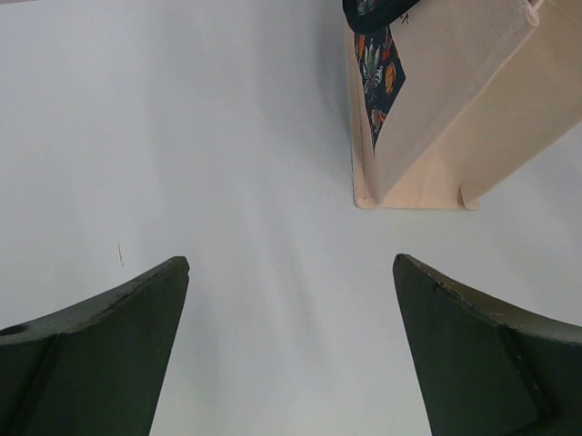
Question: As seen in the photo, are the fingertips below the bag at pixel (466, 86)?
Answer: Yes.

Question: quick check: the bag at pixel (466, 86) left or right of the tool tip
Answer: Right, I think.

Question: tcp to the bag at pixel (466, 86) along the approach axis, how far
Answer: Roughly 13 centimetres.

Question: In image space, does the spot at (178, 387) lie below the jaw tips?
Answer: Yes.

